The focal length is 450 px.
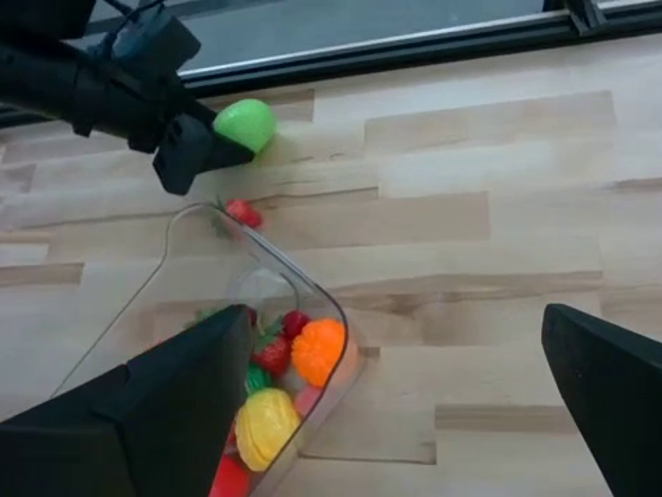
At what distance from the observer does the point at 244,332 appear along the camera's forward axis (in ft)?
0.335

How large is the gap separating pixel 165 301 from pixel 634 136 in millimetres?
448

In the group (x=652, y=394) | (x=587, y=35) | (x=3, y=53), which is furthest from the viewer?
(x=587, y=35)

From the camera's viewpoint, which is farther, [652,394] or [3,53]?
[3,53]

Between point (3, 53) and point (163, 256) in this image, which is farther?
point (163, 256)

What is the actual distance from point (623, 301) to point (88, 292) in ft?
1.627

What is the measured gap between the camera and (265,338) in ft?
1.239

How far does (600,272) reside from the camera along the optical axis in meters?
0.336

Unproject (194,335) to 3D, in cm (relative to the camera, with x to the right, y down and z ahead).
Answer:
(-2.6, 1.7, 8.9)

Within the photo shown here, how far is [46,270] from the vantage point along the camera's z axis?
510 millimetres

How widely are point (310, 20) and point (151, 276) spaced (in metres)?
1.287

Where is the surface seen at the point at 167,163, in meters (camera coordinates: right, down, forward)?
(-0.123, -0.065, 0.354)

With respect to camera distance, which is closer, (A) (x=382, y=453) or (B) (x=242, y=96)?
(A) (x=382, y=453)

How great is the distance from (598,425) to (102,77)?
1.244 ft

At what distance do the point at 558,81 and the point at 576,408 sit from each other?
15.23 inches

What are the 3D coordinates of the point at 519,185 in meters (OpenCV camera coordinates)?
(0.163, -0.054, 0.377)

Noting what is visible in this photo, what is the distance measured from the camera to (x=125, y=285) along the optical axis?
47.2 centimetres

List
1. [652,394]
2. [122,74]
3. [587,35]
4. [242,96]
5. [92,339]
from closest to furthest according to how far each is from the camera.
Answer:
[652,394]
[122,74]
[587,35]
[92,339]
[242,96]

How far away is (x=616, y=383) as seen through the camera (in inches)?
3.09

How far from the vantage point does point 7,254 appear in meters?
0.535

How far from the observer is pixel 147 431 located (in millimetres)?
65

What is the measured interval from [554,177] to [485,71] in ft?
0.416

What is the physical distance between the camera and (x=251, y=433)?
33.8cm
